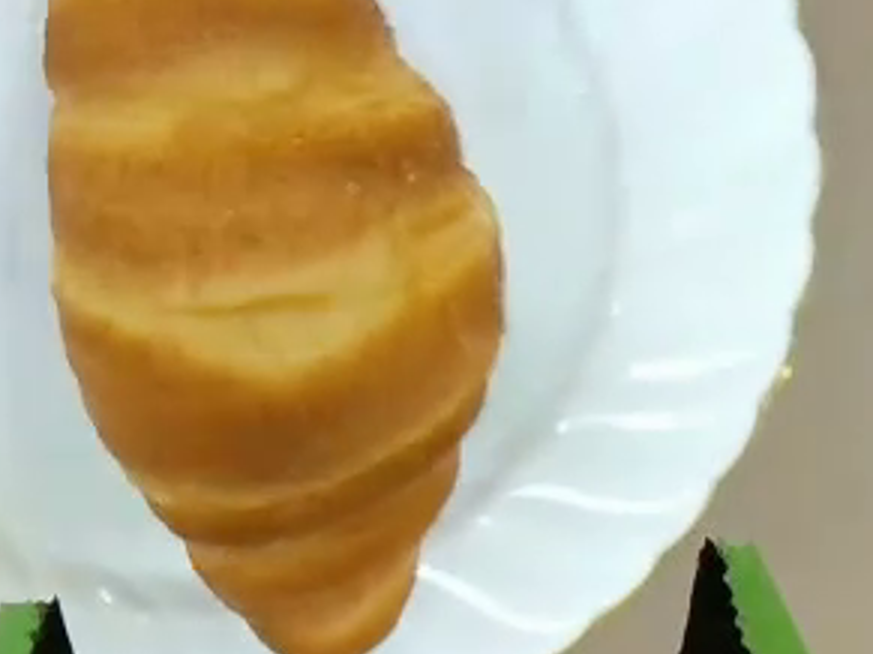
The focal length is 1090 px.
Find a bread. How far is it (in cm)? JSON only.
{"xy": [277, 235], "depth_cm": 14.4}
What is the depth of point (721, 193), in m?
0.19
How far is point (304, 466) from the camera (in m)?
0.15
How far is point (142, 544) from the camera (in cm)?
20.1
